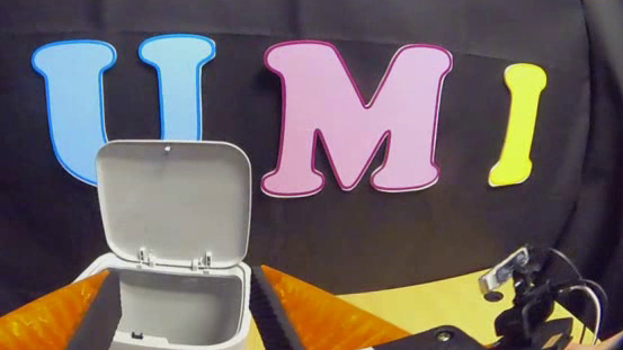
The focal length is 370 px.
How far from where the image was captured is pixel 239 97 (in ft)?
1.938

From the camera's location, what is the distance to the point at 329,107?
624mm

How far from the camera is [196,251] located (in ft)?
1.497

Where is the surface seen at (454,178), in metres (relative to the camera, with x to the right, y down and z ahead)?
(0.308, 0.020, 0.729)

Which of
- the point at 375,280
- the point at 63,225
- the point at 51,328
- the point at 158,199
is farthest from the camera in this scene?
the point at 375,280

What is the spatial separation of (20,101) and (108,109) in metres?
0.183

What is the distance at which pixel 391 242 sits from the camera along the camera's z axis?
775 millimetres

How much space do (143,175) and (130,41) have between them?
0.298 m

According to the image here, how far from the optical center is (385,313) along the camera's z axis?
780 mm

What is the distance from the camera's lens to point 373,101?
0.635 m

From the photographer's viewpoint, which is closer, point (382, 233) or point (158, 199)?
point (158, 199)

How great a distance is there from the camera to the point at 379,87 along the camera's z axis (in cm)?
62.8

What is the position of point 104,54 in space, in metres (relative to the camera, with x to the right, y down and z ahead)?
(-0.339, -0.227, 0.495)

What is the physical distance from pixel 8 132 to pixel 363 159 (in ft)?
2.244

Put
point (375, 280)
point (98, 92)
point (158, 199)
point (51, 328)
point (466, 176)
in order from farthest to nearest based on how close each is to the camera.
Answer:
point (375, 280)
point (466, 176)
point (98, 92)
point (158, 199)
point (51, 328)

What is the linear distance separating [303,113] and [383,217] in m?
0.302

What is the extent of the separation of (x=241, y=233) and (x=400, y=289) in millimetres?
587

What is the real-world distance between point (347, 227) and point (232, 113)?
0.351 m

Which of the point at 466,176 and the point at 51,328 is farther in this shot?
the point at 466,176

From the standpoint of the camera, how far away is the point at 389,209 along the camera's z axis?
73.3 cm

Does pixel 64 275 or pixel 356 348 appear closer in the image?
pixel 356 348

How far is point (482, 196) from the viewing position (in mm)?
750

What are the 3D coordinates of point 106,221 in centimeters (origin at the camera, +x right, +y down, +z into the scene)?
(-26.0, 7.8, 41.5)
